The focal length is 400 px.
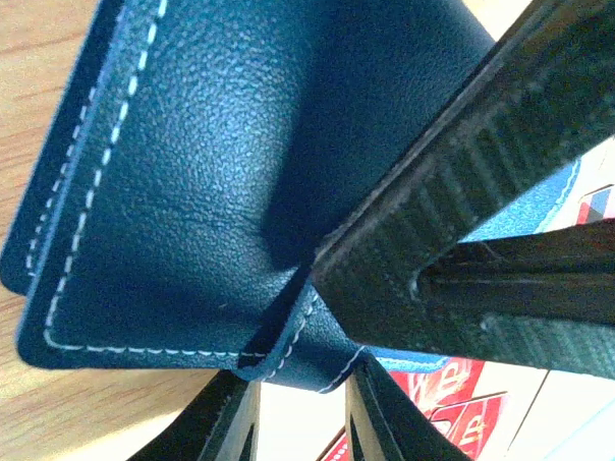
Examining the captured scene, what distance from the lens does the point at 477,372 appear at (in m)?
0.15

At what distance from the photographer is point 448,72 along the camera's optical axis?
0.227ft

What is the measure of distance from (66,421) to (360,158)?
2.99 inches

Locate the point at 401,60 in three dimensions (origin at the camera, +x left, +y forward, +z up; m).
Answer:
(-0.015, 0.064, 0.027)

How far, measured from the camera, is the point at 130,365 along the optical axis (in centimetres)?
6.2

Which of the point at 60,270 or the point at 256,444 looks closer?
the point at 60,270

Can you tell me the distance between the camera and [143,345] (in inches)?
2.43

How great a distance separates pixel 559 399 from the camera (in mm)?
212

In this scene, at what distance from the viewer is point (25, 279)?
60mm

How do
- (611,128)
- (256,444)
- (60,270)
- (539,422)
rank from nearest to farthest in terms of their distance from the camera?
(611,128), (60,270), (256,444), (539,422)

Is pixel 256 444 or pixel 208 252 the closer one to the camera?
pixel 208 252

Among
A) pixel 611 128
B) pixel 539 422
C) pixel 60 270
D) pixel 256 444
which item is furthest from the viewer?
pixel 539 422

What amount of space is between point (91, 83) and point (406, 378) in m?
0.12

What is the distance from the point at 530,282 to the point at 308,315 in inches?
1.40

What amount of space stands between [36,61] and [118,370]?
0.06 m

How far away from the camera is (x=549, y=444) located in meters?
0.24

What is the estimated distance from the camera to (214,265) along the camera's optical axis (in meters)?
0.06

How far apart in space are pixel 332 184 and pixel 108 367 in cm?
4.6

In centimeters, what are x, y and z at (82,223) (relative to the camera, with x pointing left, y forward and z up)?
(3.0, 5.2, 0.1)

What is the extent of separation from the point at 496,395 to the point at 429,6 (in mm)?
163

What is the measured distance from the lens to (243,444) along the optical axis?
0.273ft

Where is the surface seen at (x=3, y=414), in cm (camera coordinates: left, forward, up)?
(5.5, 7.0, -3.3)

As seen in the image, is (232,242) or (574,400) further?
(574,400)
